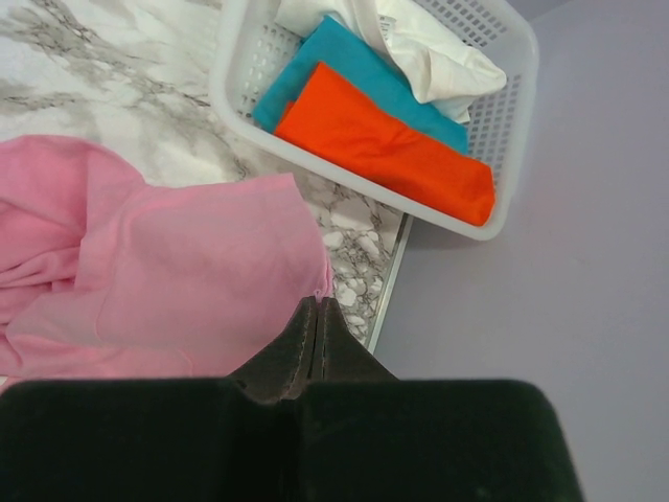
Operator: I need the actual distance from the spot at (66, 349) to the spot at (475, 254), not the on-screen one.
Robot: 0.41 m
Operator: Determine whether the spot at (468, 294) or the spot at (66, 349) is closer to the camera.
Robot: the spot at (66, 349)
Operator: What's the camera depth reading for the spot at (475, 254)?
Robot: 0.49 m
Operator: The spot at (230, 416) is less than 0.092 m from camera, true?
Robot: yes
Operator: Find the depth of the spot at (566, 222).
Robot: 0.40 m
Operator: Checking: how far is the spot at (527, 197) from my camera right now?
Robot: 0.45 m
